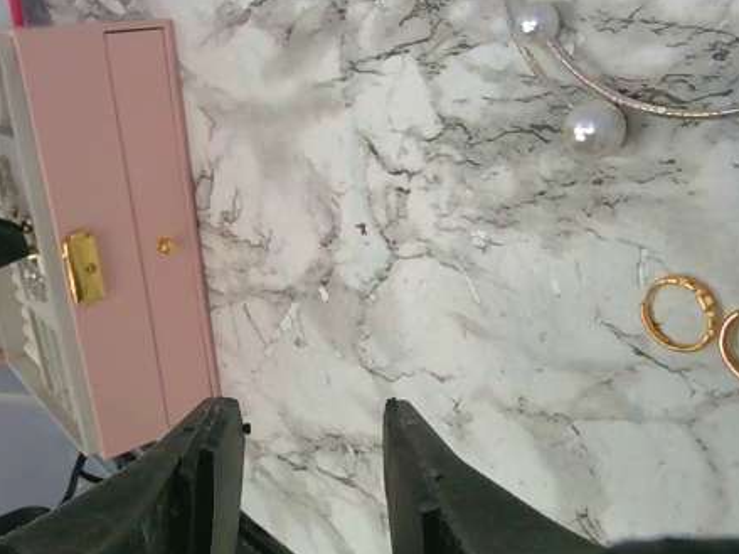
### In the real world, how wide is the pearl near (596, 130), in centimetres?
1.5 centimetres

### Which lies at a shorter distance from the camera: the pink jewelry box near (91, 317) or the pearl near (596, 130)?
the pearl

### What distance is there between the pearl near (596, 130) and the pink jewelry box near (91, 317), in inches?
11.1 inches

